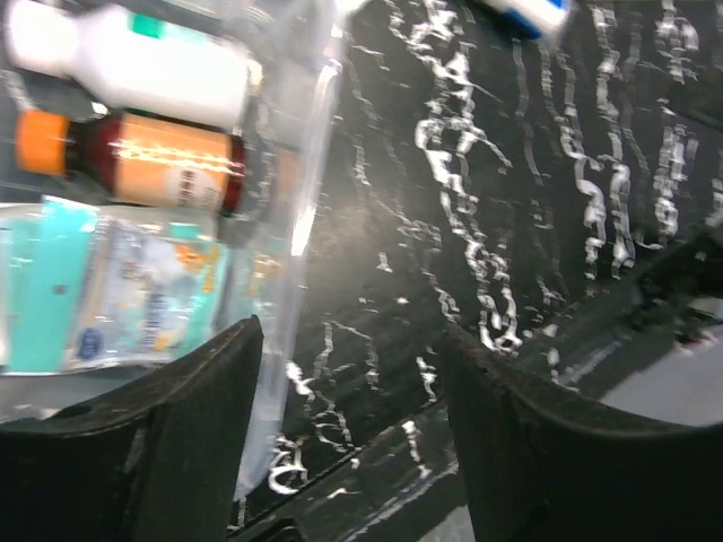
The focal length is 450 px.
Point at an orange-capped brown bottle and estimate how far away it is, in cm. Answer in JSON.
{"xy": [154, 163], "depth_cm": 20.8}
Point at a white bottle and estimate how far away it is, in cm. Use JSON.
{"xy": [144, 62], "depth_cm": 20.0}
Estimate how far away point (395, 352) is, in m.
0.346
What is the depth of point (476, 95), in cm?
33.1
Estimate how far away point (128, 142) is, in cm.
20.5
